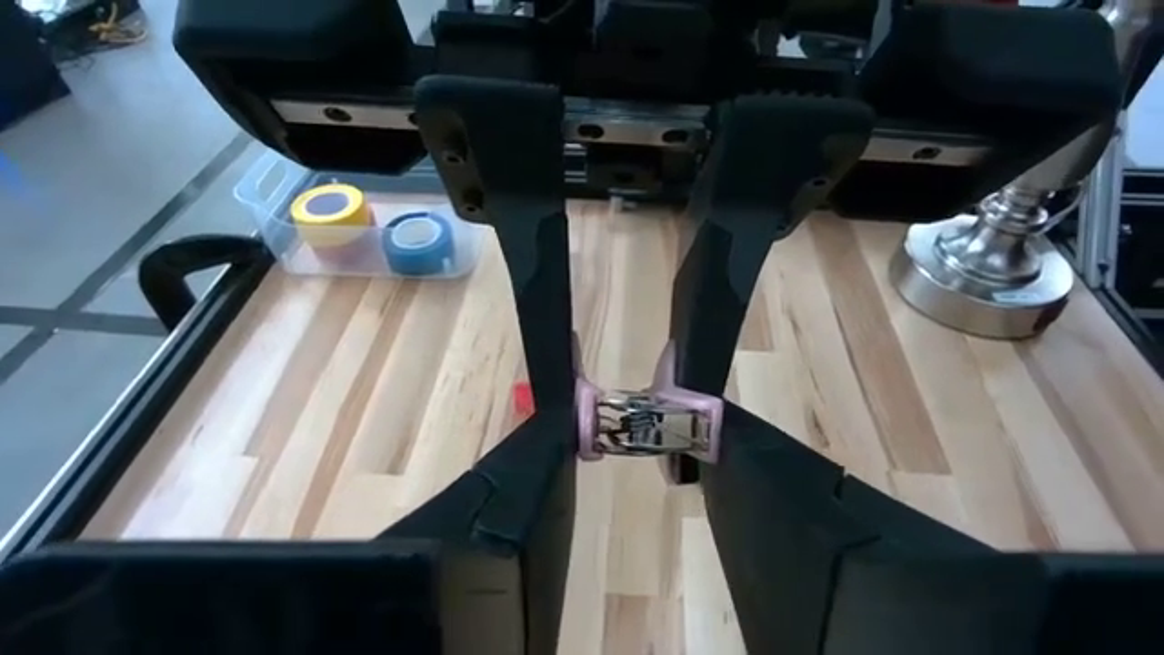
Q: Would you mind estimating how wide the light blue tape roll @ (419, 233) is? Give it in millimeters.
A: 60 millimeters.
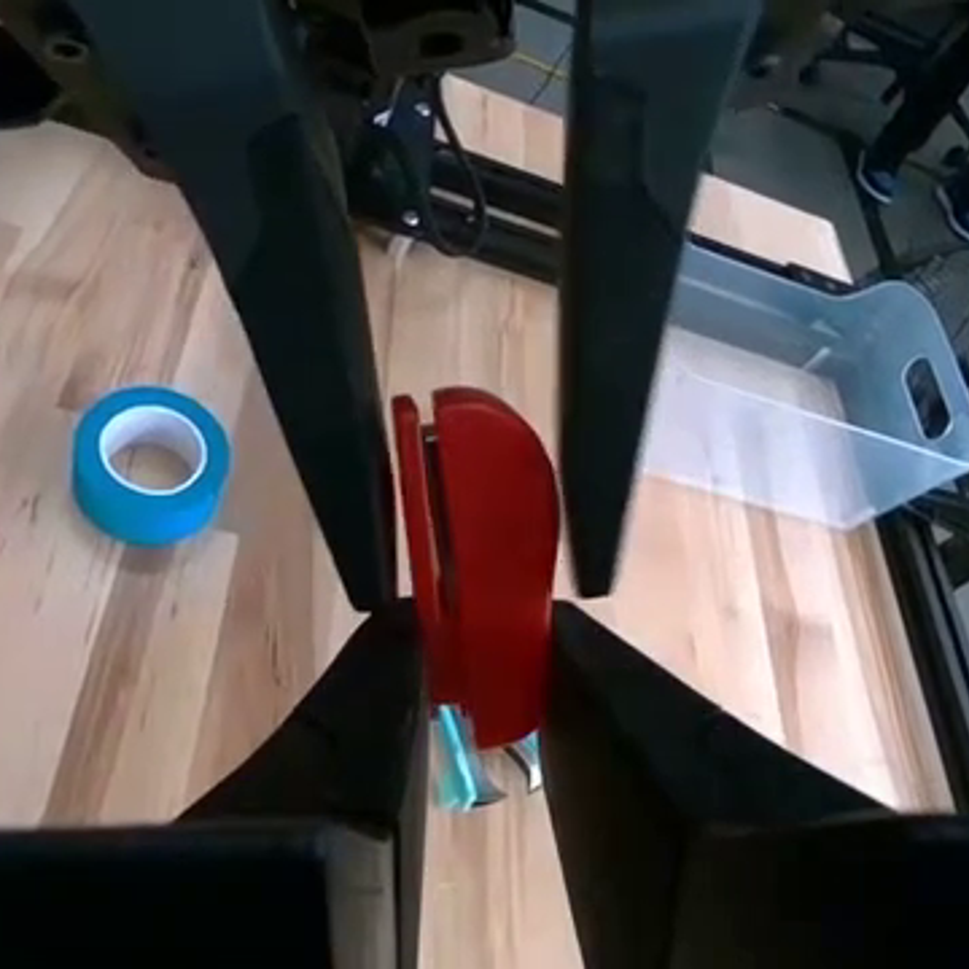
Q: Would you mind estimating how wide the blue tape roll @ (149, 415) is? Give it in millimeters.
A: 59 millimeters.
